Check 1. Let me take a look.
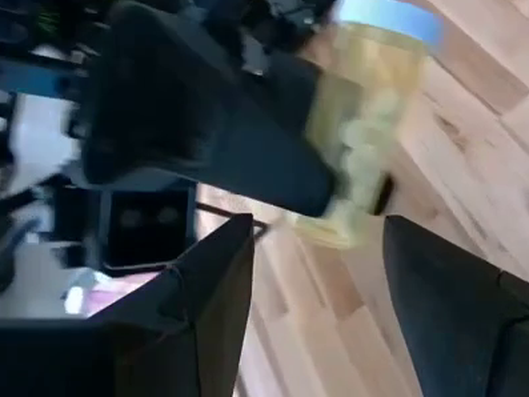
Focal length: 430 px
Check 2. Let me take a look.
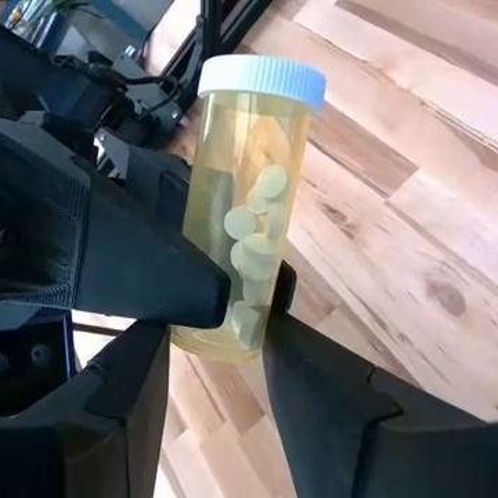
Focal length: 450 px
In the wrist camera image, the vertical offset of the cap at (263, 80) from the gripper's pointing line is 5.7 centimeters up.
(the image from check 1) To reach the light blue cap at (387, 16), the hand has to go right.
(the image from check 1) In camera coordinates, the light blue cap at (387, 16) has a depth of 9.9 centimeters.
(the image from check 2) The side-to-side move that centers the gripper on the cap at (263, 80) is 0.6 centimeters right.
